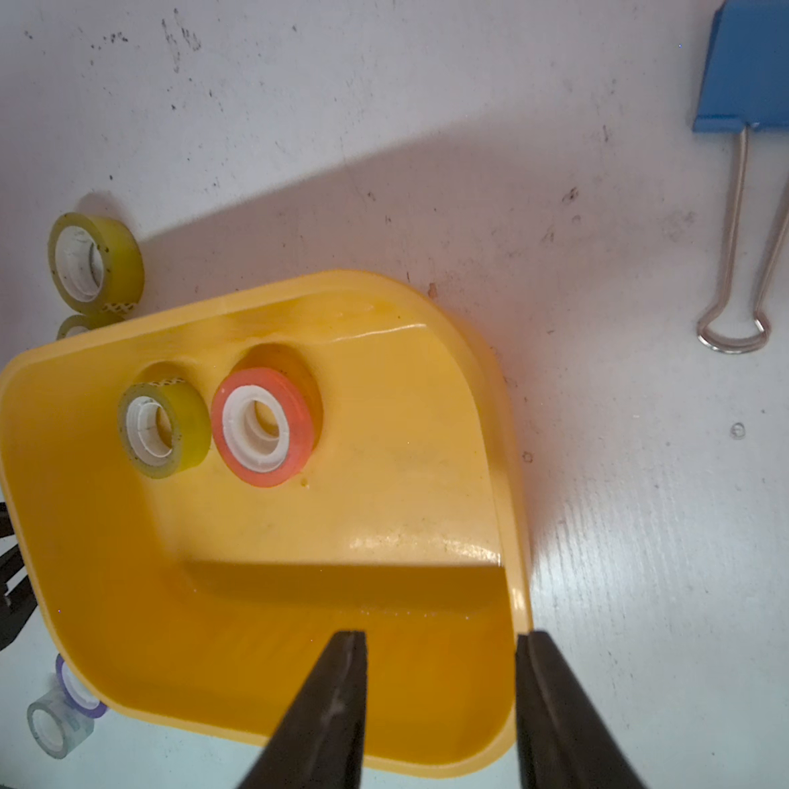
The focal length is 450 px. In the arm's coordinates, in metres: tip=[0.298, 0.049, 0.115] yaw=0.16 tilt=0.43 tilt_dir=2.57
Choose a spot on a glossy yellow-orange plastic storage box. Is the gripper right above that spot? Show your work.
Glossy yellow-orange plastic storage box: at (200, 580)
Spot straight below the gripper: (502, 559)
Offset right in the picture ~ -0.200 m
Offset up in the picture ~ -0.082 m
Picture right, in the arm's axes = (cos(yaw), sin(yaw)) = (cos(0.16), sin(0.16)) = (0.987, 0.159)
Picture up, in the arm's axes = (-sin(yaw), cos(yaw)) = (-0.159, 0.987)
Move = offset right * picture right + offset up * picture up = -0.200 * (0.987, 0.159) + (-0.082) * (-0.159, 0.987) = (-0.184, -0.113) m
New position = tip + move = (0.298, 0.049) + (-0.184, -0.113) = (0.114, -0.064) m
Length of the move = sqrt((-0.184)**2 + (-0.113)**2) = 0.216 m
Lined up (within 0.02 m)? 0.216 >= 0.02, so no
